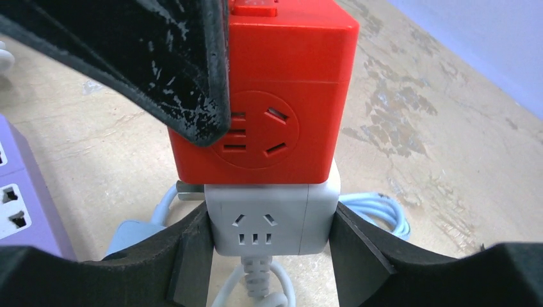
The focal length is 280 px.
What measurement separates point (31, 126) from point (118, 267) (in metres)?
0.252

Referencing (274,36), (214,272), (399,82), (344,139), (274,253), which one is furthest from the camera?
(399,82)

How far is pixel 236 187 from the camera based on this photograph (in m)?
0.109

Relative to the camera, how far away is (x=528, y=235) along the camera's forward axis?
1.073 feet

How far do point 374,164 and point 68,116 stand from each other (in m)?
0.307

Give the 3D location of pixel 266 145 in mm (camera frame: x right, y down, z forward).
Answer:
(-4, -4, 95)

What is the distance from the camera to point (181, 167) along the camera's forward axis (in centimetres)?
9.9

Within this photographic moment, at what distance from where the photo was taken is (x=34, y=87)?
249 millimetres

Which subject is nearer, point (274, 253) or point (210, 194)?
point (210, 194)

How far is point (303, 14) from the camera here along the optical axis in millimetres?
82

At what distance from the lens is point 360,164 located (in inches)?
12.17

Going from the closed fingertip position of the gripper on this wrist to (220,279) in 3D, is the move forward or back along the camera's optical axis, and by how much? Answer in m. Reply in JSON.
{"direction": "forward", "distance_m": 0.066}

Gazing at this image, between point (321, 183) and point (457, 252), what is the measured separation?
0.864 ft

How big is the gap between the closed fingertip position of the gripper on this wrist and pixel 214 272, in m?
0.104

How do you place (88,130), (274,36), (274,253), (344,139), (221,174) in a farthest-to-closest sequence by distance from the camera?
(344,139), (88,130), (274,253), (221,174), (274,36)

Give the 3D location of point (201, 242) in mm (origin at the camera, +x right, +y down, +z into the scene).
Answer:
(-30, 34, 112)

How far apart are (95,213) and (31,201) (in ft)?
0.138

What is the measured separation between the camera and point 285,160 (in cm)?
10.0

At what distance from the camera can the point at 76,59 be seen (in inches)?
2.40

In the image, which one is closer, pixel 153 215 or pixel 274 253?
pixel 274 253

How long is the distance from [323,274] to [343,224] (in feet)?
0.477

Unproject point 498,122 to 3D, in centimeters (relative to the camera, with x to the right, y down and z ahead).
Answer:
(34.5, -5.5, 42.8)

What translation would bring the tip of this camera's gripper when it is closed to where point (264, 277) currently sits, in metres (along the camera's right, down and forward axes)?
(-0.005, 0.038, 0.001)

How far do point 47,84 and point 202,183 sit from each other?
0.817 feet

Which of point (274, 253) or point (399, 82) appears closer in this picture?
point (274, 253)

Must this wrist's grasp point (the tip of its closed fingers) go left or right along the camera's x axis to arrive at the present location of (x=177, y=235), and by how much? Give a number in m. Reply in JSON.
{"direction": "left", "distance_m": 0.032}

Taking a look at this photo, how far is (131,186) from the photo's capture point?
0.754 feet
